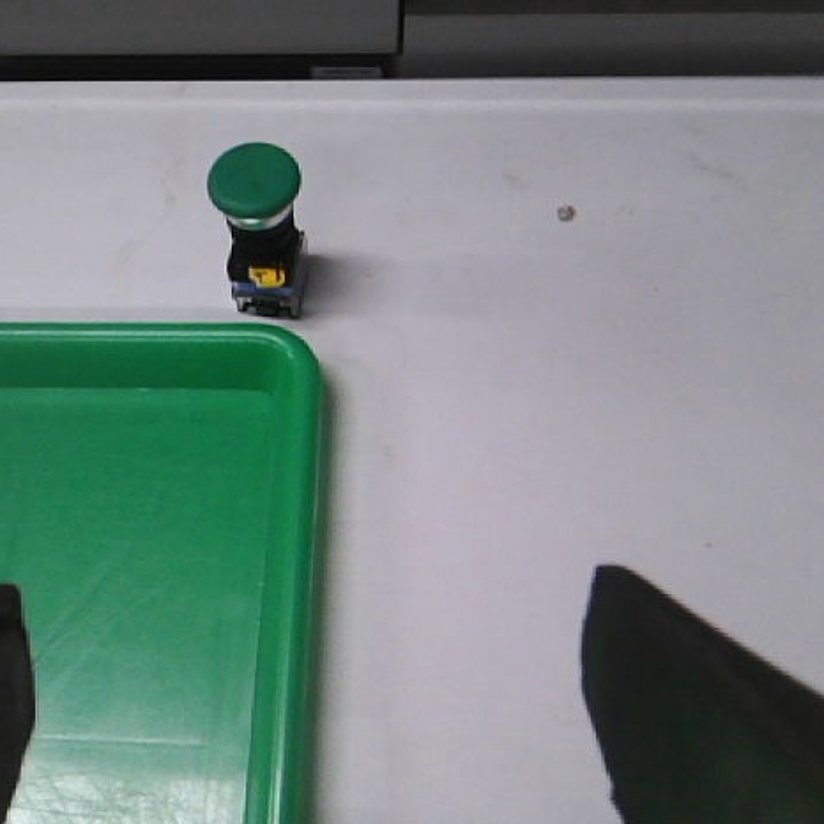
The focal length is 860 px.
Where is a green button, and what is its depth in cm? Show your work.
Location: (255, 177)
Edges: (207, 181), (299, 181)
Span in pixels = 299 − 207 = 92 px
Real span ≈ 3.7 cm
Depth = focal length × real span ÷ span in pixels = 860 × 3.7 ÷ 92 = 34.6 cm
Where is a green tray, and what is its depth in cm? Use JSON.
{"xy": [117, 469], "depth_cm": 37.2}
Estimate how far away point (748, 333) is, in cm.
38.0
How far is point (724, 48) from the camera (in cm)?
45.1
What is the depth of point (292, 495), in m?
0.336
